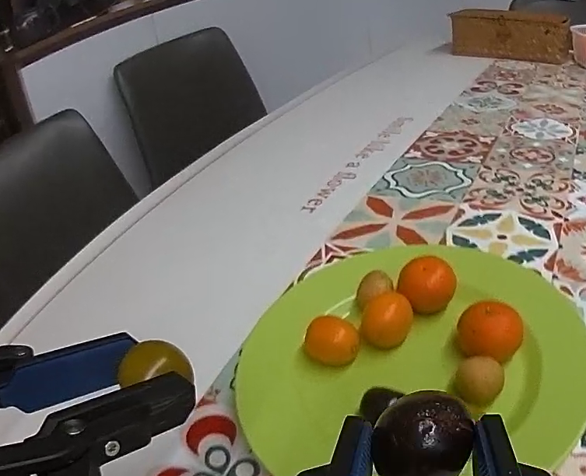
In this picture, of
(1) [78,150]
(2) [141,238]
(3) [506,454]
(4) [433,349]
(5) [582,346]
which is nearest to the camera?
(3) [506,454]

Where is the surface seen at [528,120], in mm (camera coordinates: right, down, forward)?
(320, -175, 606)

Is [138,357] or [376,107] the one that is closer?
[138,357]

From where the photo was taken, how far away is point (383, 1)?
6.339 ft

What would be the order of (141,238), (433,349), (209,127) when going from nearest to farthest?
(433,349)
(141,238)
(209,127)

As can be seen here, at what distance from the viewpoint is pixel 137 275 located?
47.4 centimetres

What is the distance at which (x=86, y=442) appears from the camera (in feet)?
0.362

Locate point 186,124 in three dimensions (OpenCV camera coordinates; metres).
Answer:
(-0.275, -0.283, 1.159)

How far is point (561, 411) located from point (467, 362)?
0.061 metres

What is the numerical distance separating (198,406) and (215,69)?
1.081m

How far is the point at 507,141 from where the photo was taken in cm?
55.7

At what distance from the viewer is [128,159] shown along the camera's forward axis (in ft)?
3.743

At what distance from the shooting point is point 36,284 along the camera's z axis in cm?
82.1

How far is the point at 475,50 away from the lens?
96.3 cm

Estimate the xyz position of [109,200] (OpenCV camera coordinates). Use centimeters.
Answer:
(-38.0, -8.4, 93.3)

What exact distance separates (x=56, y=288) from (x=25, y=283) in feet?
1.309

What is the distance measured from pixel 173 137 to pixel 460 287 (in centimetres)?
95.0

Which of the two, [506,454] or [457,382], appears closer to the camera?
[506,454]

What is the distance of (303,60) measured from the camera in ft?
5.438

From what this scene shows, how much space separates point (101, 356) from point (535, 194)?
424mm

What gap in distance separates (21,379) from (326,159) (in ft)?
1.634

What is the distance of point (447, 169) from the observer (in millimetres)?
517

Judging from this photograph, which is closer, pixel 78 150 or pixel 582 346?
pixel 582 346
